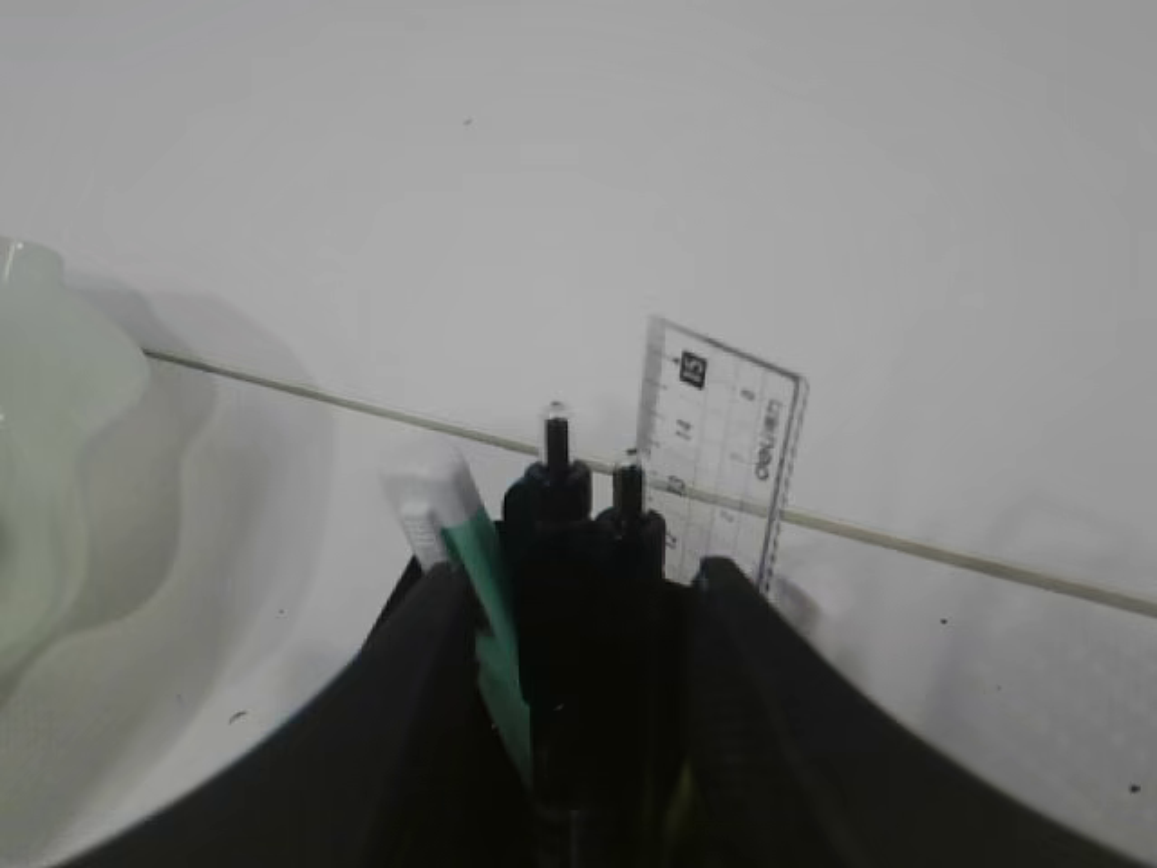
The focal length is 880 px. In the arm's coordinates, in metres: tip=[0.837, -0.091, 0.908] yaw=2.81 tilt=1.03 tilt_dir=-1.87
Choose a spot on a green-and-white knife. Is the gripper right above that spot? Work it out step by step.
Green-and-white knife: at (452, 532)
Spot straight below the gripper: (583, 667)
Gap right in the picture ≈ -0.021 m
Gap up in the picture ≈ 0.018 m
Picture right, in the arm's axes = (cos(yaw), sin(yaw)) = (cos(2.81), sin(2.81)) = (-0.946, 0.326)
Picture up, in the arm's axes = (-sin(yaw), cos(yaw)) = (-0.326, -0.946)
Move = gap right * picture right + gap up * picture up = -0.021 * (-0.946, 0.326) + 0.018 * (-0.326, -0.946) = (0.014, -0.024) m
New position = tip + move = (0.837, -0.091) + (0.014, -0.024) = (0.851, -0.115) m
Distance to move = sqrt(0.014^2 + (-0.024)^2) = 0.028 m
Lined up (within 0.02 m)? 0.028 >= 0.02, so no
